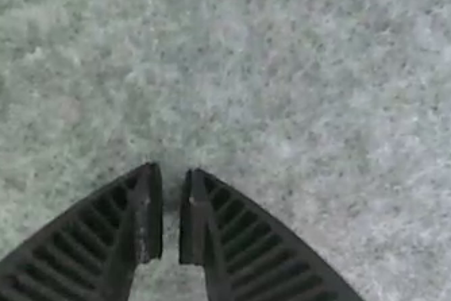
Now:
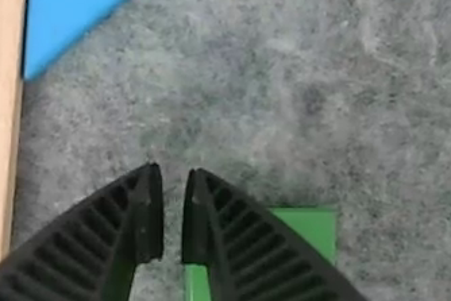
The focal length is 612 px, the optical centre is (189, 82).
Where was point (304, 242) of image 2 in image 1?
on the gripper
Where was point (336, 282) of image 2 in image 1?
on the gripper
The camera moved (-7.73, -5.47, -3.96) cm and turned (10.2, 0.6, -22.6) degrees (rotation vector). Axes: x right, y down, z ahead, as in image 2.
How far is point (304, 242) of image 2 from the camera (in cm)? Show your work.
Same point in image 1: it moves with the camera, so can't triangulate
Estimated depth ≈ 10.3 cm
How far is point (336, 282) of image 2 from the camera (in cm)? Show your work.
Same point in image 1: it moves with the camera, so can't triangulate
Estimated depth ≈ 9.3 cm
